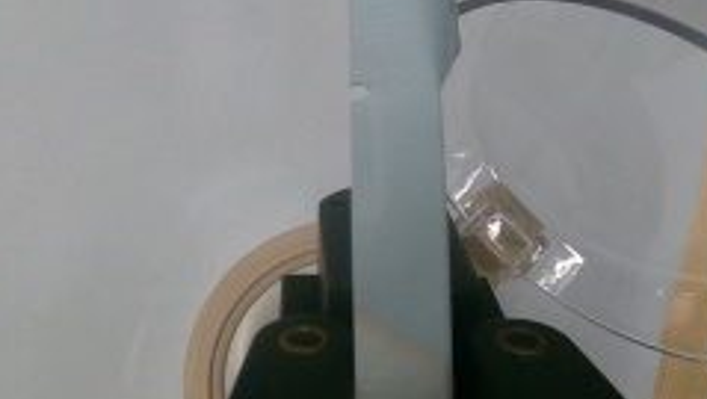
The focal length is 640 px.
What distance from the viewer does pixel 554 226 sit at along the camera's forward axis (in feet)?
0.465

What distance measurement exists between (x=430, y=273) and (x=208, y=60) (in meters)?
0.202

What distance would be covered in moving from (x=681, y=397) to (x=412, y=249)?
231 mm

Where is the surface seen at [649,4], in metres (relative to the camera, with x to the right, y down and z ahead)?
(0.035, -0.023, 0.079)

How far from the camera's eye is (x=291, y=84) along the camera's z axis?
0.257 meters

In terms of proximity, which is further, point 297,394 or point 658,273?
point 658,273

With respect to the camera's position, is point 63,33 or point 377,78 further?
point 63,33

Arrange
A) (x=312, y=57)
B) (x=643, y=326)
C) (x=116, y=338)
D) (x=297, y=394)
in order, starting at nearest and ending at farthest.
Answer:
(x=297, y=394)
(x=643, y=326)
(x=116, y=338)
(x=312, y=57)

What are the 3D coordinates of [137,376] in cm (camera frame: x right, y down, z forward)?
(-8.2, 6.7, 23.6)

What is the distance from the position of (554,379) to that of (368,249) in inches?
1.01

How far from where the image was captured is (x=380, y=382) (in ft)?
0.235

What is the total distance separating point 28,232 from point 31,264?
0.013 meters

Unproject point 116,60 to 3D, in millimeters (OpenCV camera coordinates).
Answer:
(-92, -54, 253)

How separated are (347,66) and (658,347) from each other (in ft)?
0.554

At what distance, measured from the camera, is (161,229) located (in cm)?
24.5

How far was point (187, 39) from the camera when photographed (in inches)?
10.08

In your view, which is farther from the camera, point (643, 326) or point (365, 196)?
point (643, 326)

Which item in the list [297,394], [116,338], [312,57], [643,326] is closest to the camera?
[297,394]

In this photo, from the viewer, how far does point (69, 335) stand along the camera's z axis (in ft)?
0.776

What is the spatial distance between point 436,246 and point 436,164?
0.010 metres

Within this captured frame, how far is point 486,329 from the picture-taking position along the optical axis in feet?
0.264

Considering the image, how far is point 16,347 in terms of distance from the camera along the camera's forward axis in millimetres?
234

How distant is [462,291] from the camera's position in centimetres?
9.1
